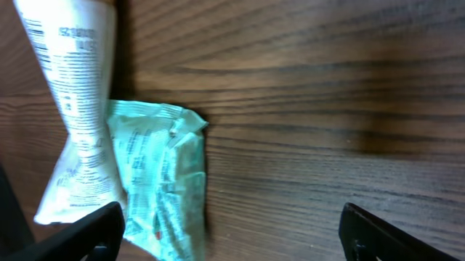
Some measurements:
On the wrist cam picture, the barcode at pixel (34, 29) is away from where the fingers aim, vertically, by 3 inches up.
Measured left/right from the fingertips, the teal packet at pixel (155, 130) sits 2 inches to the left.
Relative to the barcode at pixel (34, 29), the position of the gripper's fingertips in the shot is lower.
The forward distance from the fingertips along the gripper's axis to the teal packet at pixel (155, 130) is 2 inches.
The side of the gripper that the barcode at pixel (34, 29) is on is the left.
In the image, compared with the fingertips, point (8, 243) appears lower.
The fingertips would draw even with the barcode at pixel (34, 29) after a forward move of 2 inches.
